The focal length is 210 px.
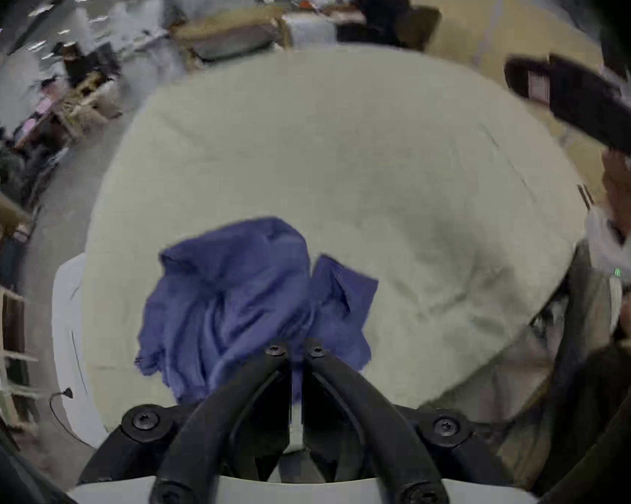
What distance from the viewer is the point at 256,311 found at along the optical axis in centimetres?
16.8

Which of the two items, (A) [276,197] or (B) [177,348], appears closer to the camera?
(B) [177,348]

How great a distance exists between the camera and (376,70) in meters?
0.507

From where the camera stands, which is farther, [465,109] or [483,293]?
[465,109]

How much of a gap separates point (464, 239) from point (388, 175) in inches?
6.33

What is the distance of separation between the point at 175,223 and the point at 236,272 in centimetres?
18.0

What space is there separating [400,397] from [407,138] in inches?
17.27

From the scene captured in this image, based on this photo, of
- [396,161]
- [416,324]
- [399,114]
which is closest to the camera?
[416,324]

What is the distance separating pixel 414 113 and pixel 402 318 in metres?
0.460

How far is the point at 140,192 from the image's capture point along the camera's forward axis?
11.70 inches

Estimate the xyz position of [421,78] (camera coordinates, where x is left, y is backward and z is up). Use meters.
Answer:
(-0.391, -0.517, 0.606)

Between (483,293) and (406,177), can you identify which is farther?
(406,177)

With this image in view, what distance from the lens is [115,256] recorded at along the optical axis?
250 mm

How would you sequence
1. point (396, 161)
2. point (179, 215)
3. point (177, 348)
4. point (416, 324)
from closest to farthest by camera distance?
point (177, 348) < point (416, 324) < point (179, 215) < point (396, 161)

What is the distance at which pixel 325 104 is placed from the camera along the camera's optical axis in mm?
398

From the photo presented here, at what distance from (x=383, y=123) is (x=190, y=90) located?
0.599 m

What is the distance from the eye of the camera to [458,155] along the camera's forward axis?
0.353 meters

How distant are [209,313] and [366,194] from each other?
26.1 cm

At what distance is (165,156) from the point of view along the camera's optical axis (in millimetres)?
332

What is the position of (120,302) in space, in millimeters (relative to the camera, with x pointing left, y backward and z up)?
(294, -224, -81)

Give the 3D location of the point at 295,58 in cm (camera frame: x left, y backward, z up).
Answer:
(5.8, -54.6, 70.1)

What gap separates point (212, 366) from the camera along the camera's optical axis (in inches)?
5.81

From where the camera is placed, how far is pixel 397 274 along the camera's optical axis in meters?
0.259
